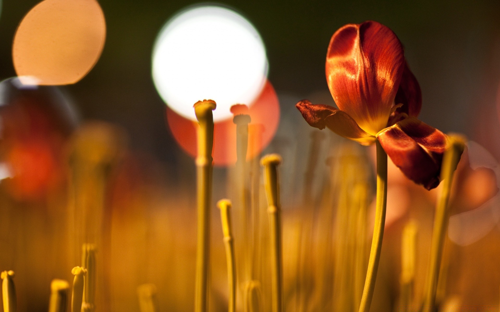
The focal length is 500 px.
Q1. Could you estimate how far the red tulip flower is from the camera? Report lengths in mm. Return JSON.
A1. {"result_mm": 256}

Q2. How far off is the tulip petal at (x=365, y=73) from whoever took this picture? Report lengths in mm. Return JSON.
A2. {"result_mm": 256}

Q3. what is distance between the red tulip flower at (x=377, y=100) and the tulip petal at (x=365, y=73)
Report lengths in mm. Return JSON.
A3. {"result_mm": 15}

